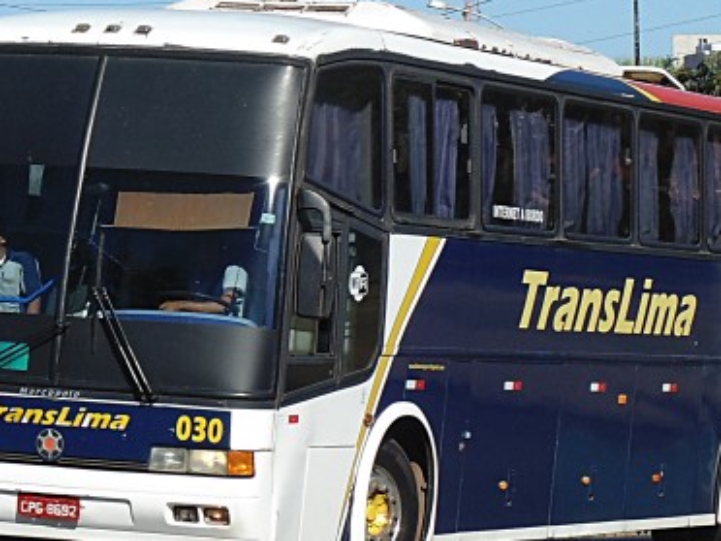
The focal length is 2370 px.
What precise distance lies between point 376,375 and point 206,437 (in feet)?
6.23

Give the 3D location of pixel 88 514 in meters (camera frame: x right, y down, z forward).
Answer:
(-1.59, 1.43, 13.83)

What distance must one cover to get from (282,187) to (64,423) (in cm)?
190

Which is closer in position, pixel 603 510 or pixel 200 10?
pixel 200 10

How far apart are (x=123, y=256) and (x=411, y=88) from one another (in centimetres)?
282

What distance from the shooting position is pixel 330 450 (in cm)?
1463

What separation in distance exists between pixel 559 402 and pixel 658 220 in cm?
210

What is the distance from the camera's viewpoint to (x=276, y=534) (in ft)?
45.6

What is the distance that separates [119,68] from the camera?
14.5 metres

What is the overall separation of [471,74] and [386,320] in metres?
2.18

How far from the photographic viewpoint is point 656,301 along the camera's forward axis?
759 inches

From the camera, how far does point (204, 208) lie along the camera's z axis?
14.1 meters

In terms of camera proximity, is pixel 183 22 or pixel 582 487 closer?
pixel 183 22

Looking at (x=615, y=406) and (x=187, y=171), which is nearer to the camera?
(x=187, y=171)

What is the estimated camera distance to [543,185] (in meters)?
17.5

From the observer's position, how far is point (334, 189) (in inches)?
582

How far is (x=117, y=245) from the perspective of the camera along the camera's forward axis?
46.1 feet

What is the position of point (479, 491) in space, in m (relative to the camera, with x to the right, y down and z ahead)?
(0.85, 1.57, 16.82)

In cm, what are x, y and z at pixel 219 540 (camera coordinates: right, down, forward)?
(-82, 156, 1374)

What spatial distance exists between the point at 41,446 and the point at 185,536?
3.35 feet

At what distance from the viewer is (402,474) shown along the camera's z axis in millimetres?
15725
